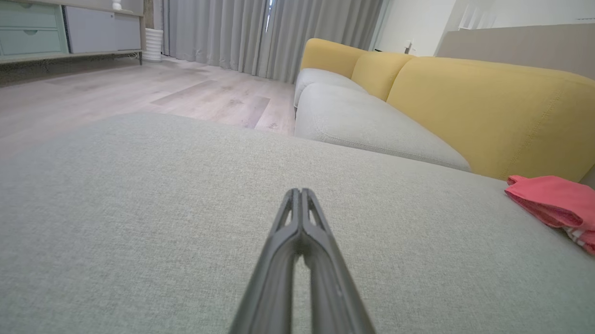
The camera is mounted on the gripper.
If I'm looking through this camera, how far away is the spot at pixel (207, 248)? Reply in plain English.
The distance between the lens and the spot at pixel (207, 248) is 0.194 m.
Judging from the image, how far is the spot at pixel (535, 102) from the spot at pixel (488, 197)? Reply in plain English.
The spot at pixel (488, 197) lies at a distance from the spot at pixel (535, 102) of about 0.486 m.
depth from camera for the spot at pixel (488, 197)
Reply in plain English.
The z-distance from the camera to the spot at pixel (488, 197) is 0.395 m.
